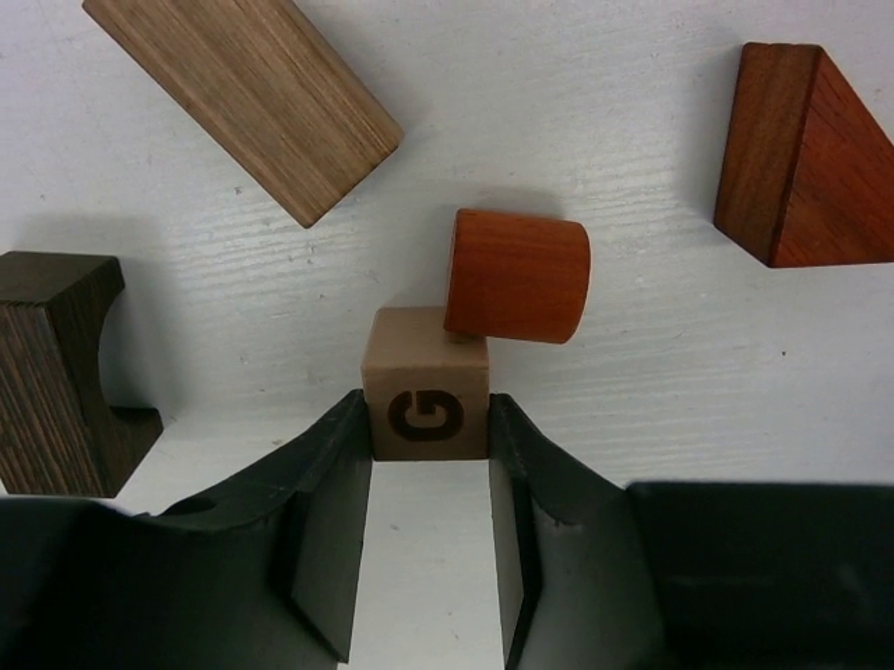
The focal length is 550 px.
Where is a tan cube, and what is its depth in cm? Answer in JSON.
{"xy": [426, 377], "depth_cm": 12.8}
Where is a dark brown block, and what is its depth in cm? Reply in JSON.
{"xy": [805, 198], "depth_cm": 10.6}
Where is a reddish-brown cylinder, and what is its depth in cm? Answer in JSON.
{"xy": [520, 275], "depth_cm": 11.8}
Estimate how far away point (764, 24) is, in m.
0.120
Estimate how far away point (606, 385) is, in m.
0.164
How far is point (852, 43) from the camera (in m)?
0.121
